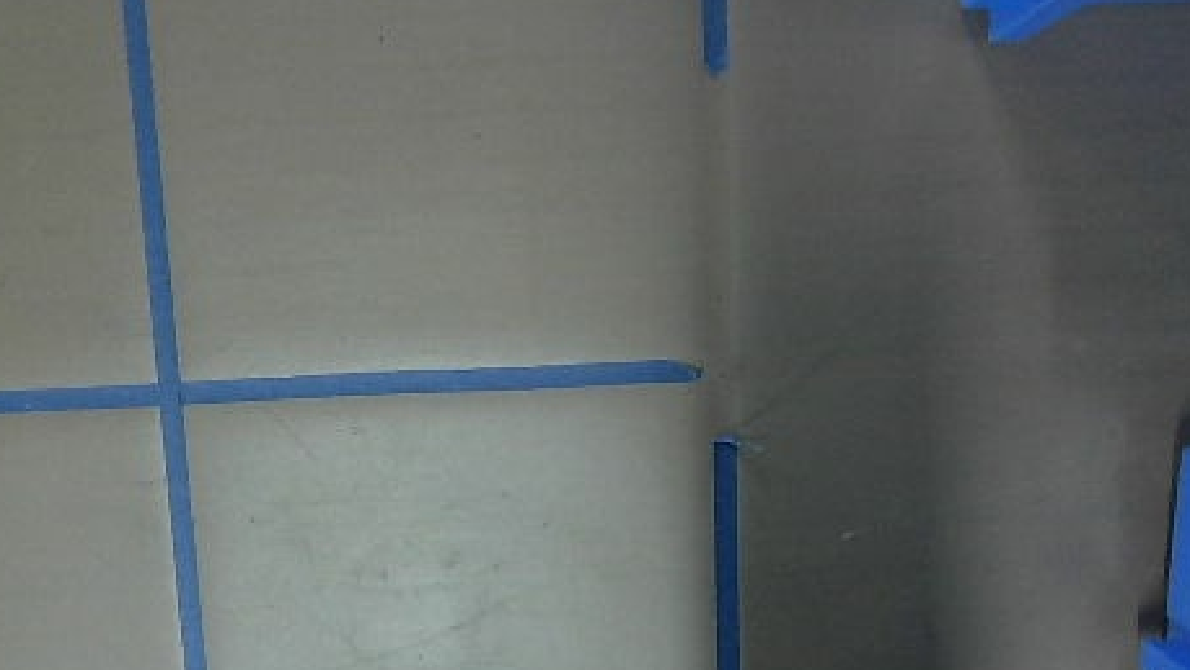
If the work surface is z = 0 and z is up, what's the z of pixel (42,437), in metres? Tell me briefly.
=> It's 0.000 m up.
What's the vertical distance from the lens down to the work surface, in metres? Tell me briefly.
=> The camera is at 0.510 m.
